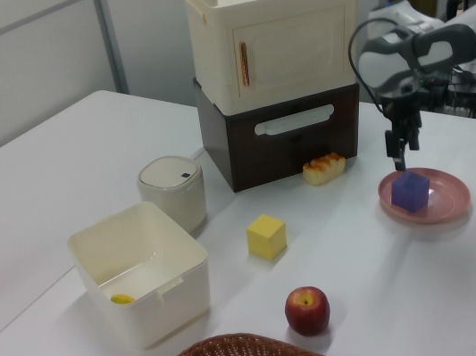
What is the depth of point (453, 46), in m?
0.81
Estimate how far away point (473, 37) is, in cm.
78.7
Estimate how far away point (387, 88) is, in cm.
96.6
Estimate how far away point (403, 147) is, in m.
1.13
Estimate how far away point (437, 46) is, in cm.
83.2
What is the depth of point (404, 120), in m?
1.13
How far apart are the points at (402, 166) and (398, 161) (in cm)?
1.4
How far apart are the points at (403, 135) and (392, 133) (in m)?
0.04
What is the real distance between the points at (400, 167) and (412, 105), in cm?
13.4
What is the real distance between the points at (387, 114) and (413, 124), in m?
0.07
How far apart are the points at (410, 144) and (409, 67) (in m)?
0.36
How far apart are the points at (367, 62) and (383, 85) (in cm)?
5.0
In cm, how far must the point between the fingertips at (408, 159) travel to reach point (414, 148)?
4.3
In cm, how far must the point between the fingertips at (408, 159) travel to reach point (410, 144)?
4.6
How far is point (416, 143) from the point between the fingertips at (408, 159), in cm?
4.7
